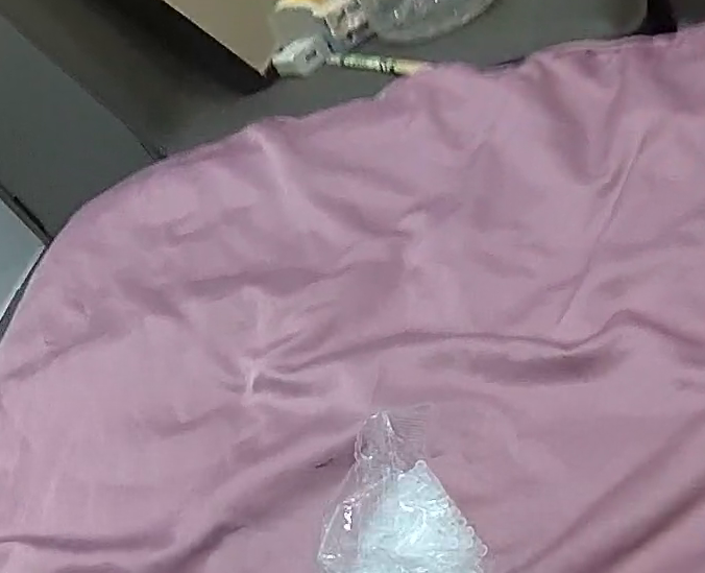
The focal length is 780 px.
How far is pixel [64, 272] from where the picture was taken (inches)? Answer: 23.4 inches
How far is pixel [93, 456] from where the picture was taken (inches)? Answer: 16.9 inches
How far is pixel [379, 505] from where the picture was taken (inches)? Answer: 5.6 inches
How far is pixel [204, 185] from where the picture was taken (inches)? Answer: 21.7 inches
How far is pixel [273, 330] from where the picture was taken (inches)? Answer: 16.2 inches
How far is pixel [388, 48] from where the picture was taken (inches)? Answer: 25.8 inches
